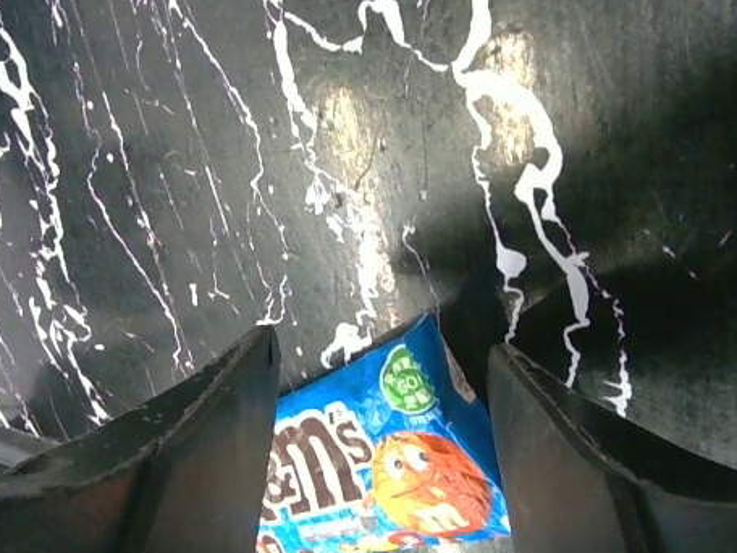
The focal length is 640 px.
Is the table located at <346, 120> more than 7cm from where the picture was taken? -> Yes.
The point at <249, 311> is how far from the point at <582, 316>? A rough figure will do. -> Roughly 10cm.
